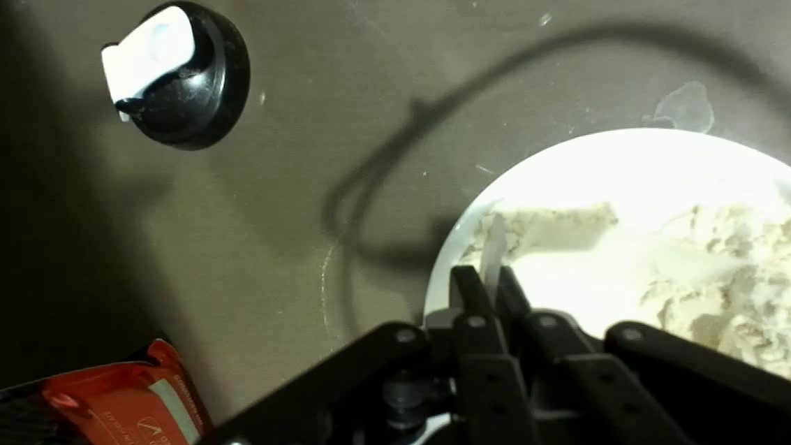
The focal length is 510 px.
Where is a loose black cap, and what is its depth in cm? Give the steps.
Position in the image: (191, 91)
Edges: (124, 121), (241, 34)
Apparent size = √((241 − 124)² + (121 − 34)²) = 146 px
True size ≈ 9.7 cm
Distance from the camera = focal length × true size / apparent size = 510 × 9.7 / 146 = 33.9 cm
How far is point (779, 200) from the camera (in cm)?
17.2
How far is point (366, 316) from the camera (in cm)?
31.1
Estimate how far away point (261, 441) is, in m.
0.09
